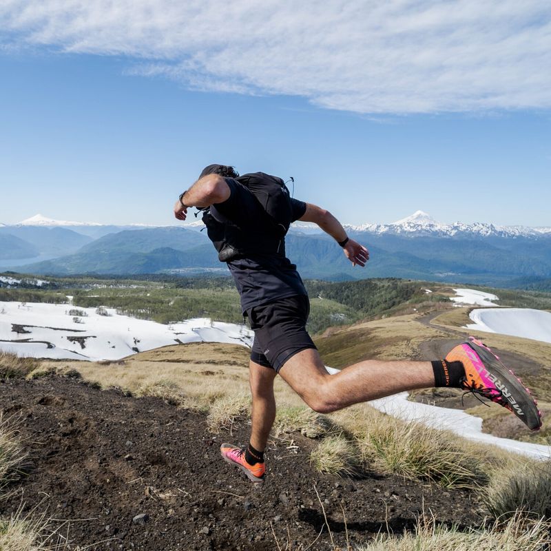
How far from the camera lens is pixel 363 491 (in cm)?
389

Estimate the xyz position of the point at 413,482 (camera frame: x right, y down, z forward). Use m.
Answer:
(1.48, 2.21, 4.28)

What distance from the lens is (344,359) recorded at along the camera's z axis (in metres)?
61.6

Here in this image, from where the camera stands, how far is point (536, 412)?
95.8 inches

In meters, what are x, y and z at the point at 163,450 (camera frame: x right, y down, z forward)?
(-1.24, 1.94, 4.45)

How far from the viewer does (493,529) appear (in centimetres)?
277

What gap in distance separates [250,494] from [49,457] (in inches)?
80.8

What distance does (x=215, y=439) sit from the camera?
5.00 meters

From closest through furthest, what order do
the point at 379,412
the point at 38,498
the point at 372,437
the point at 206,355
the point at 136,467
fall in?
1. the point at 38,498
2. the point at 136,467
3. the point at 372,437
4. the point at 379,412
5. the point at 206,355

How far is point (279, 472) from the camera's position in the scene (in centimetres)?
414

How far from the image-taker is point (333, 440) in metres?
4.82

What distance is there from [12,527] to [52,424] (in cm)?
239

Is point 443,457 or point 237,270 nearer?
point 237,270

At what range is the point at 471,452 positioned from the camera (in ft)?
17.5

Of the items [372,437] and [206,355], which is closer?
[372,437]

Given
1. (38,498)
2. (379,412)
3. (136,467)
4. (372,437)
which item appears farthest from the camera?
(379,412)

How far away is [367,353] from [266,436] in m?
57.4

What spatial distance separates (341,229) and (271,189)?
1431 mm

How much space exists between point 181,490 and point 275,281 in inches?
83.8

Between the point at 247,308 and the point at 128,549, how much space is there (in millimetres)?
1888

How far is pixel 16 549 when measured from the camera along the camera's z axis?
2412 millimetres

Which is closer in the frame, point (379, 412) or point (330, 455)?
point (330, 455)

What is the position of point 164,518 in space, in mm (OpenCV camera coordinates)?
(-877, 1932, 3180)
